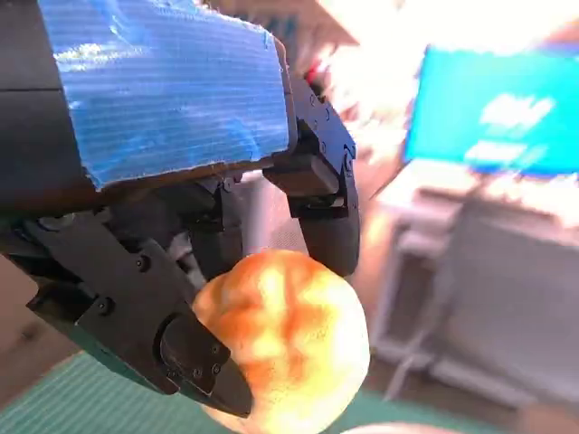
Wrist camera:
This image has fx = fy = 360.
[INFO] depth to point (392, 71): 247.1 cm
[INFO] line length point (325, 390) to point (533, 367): 97.8 cm
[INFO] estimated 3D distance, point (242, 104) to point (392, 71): 270.3 cm
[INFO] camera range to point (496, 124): 107.8 cm
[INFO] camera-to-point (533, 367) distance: 84.3 cm
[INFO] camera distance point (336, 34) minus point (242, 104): 249.2 cm
